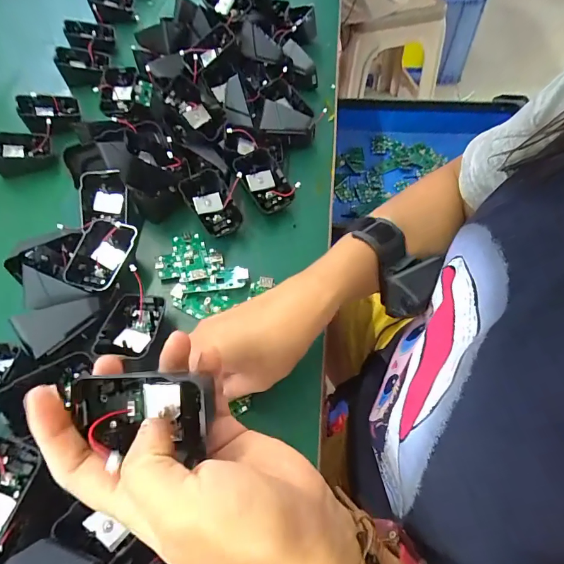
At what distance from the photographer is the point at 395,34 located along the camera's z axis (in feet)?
4.05

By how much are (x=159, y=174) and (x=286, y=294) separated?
0.667 feet

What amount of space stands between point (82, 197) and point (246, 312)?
23.3 centimetres

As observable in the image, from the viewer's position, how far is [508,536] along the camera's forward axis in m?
0.15

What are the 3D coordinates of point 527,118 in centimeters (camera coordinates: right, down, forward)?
(17.0, -11.3, 26.8)

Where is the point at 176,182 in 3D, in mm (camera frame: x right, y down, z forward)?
(-110, -104, 404)

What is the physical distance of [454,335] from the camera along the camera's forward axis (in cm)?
21.9

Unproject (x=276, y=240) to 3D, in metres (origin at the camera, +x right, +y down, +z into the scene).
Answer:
(-0.006, -0.045, 0.412)

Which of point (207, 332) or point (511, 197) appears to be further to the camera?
point (207, 332)

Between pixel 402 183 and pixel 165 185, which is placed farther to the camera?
pixel 402 183

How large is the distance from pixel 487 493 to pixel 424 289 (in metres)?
0.15

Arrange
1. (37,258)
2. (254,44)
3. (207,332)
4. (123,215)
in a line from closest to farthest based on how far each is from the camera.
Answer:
(207,332) < (37,258) < (123,215) < (254,44)

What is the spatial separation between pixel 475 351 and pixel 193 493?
145 millimetres

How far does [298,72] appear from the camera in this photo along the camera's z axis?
0.53 m

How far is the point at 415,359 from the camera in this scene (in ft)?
0.80

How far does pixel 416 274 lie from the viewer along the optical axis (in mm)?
305

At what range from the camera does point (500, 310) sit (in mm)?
193

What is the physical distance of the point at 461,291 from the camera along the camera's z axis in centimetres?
22.8

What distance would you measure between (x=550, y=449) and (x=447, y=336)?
0.08 m

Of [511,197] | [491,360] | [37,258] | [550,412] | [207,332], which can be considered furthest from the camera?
[37,258]

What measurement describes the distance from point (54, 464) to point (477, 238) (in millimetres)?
256

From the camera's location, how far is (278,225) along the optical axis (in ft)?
1.35

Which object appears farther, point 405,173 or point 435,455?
point 405,173
